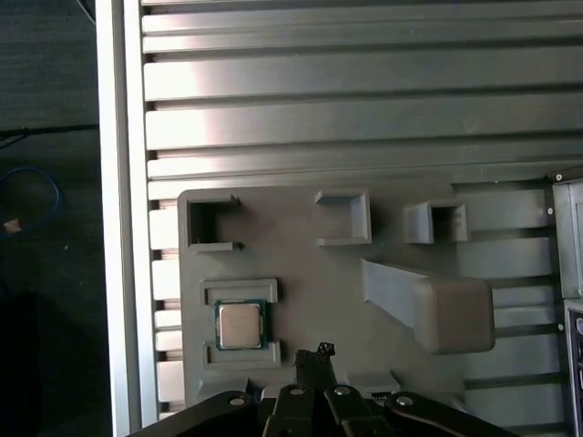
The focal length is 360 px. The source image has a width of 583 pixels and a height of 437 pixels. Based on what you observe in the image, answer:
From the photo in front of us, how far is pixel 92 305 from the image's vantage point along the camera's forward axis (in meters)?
1.113

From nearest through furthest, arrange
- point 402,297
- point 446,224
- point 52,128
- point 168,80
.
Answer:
point 402,297
point 446,224
point 168,80
point 52,128

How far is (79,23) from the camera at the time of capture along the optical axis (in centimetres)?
115.1

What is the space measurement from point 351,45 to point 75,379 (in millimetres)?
1251

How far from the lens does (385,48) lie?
0.972 feet

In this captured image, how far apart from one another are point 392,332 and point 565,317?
13.9 cm

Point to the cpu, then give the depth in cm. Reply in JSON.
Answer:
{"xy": [242, 324], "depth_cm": 26.5}

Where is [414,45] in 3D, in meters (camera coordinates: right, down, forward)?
(0.103, -0.147, 0.297)

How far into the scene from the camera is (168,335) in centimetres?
28.4

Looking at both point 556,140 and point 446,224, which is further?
point 556,140

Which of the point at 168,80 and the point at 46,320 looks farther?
the point at 46,320

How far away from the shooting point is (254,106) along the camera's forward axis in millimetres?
293

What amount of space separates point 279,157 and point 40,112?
1.203 m

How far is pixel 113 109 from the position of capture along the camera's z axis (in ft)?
0.944

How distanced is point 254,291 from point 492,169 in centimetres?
21.7

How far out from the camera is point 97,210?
3.701 ft

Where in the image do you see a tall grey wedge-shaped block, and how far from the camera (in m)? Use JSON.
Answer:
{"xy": [428, 305], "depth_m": 0.144}

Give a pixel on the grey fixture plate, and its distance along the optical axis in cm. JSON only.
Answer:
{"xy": [300, 263], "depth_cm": 28.2}

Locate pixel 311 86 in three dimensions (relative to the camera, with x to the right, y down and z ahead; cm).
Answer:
(1.7, -11.1, 29.4)

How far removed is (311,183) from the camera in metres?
0.291

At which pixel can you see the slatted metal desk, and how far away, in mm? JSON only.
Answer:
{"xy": [365, 90], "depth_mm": 295}
